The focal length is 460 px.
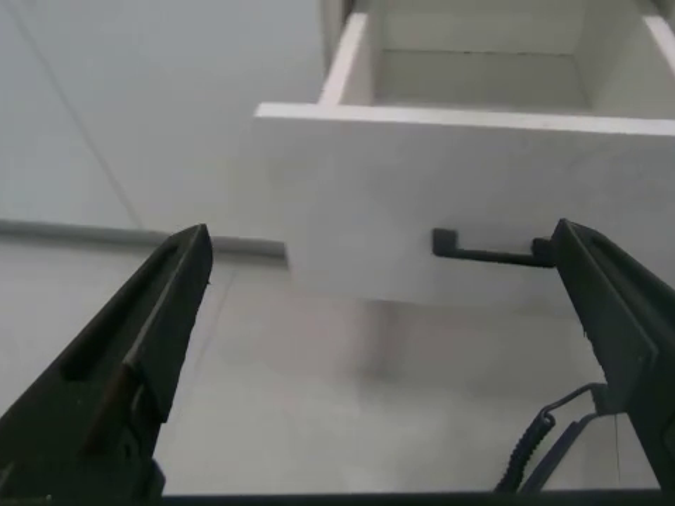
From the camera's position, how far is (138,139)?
66.6cm

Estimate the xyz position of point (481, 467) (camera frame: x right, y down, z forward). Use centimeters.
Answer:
(20.4, 30.5, 63.8)

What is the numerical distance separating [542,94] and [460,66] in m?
0.123

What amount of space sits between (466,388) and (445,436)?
3.25 inches

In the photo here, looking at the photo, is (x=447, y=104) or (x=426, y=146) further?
(x=447, y=104)

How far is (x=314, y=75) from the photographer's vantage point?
543 mm

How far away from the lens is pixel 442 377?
0.717 m

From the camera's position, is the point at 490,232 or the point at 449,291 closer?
the point at 490,232

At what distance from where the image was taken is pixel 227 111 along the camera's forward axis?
23.81 inches

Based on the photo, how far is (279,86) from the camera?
563 mm

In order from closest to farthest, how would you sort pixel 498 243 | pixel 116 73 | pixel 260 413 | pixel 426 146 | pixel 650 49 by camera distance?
pixel 426 146
pixel 498 243
pixel 650 49
pixel 116 73
pixel 260 413

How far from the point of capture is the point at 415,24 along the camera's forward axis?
0.660 meters

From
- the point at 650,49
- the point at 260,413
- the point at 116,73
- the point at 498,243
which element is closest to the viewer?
the point at 498,243

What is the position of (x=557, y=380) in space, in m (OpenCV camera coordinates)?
(0.345, 0.200, 0.703)

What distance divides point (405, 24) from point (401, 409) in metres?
0.571

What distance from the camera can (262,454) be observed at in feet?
2.181

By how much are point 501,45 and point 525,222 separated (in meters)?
0.436

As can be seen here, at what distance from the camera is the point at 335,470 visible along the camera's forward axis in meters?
0.646

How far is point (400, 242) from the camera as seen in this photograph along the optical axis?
381 mm

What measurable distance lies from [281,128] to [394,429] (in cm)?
51.3

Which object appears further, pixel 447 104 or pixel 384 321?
pixel 384 321

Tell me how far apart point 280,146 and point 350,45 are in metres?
0.183

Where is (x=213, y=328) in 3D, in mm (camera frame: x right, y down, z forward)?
(-217, 131, 796)
